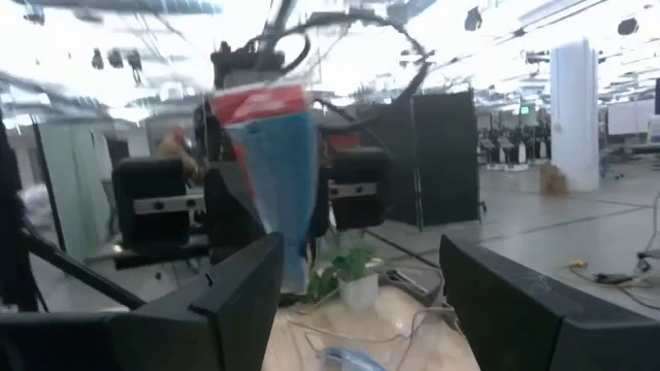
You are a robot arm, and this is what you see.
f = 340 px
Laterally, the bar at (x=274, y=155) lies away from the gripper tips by 34mm left.
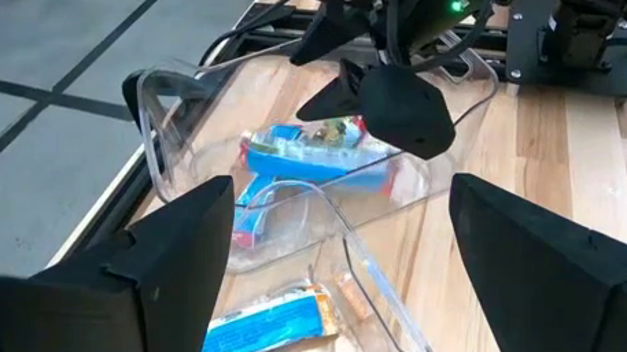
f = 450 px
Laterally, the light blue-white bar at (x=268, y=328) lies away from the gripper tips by 34mm left.
